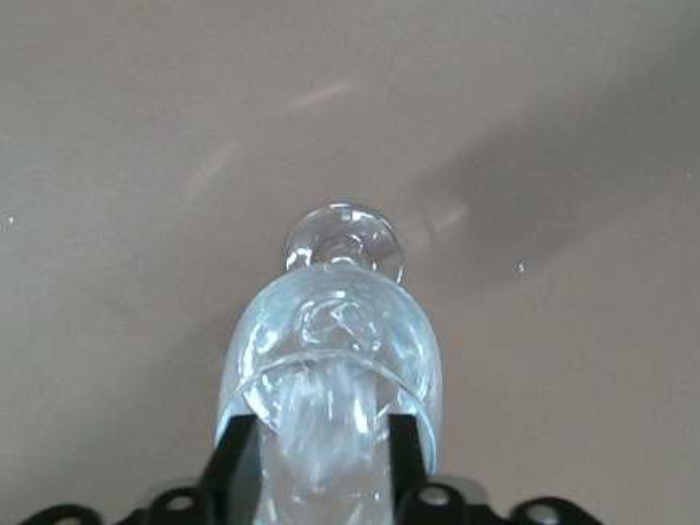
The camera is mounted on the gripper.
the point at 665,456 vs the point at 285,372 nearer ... The point at 285,372.
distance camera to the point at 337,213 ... 35.9 cm.
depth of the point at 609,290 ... 37.1 cm.
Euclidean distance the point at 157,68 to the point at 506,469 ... 32.6 cm.
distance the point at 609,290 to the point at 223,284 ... 23.2 cm.
